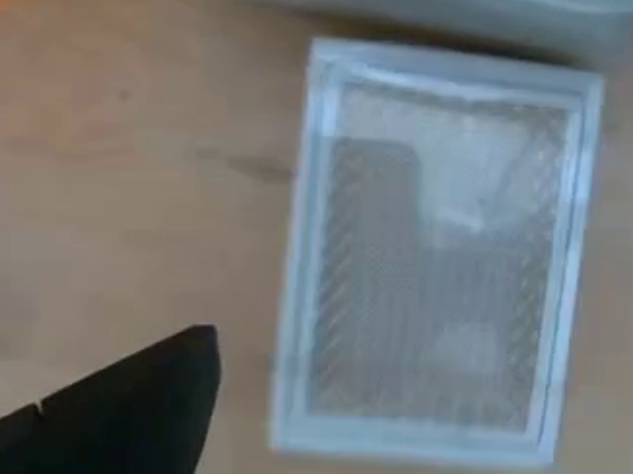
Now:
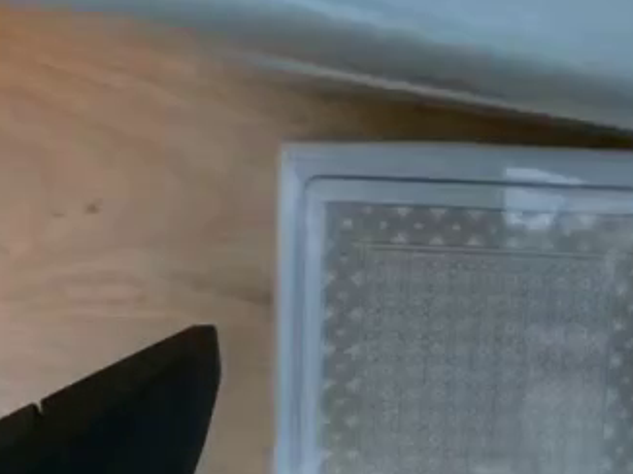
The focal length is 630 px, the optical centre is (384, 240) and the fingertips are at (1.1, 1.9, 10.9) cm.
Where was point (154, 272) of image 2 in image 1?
[172, 147]
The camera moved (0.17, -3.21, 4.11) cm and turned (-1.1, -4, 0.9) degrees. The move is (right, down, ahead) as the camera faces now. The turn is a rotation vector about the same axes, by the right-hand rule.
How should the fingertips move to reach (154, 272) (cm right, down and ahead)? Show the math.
Same point in image 1: (172, 147)
Lens distortion: small
Without the rotation = (172, 147) rotated by (1.1, 4, -0.9) degrees = (218, 140)
Shift in y = 140 - 272 = -132 px
Pixels from centre = 140 - 240 = -100 px
Depth = (focal length * move down - pixels from centre * move ahead) / shift = (630 * (-3.21) - (-100) * 4.11) / (-132) = (-2022.3 - (-411)) / (-132) = -1611.3 / (-132) = 12.2 cm
Right of the camera = (x - centre x) * depth / focal length = (154 - 384) * 12.2 / 630 = -4.5 cm
Down from the camera = (y - centre y) * depth / focal length = (272 - 240) * 12.2 / 630 = 0.6 cm
Offset = (right, down, depth) - fingertips = (-4.5, 0.6, 12.2) - (1.1, 1.9, 10.9) = (-5.6, -1.3, 1.3) cm
Would closing now pinch that exact spot? no
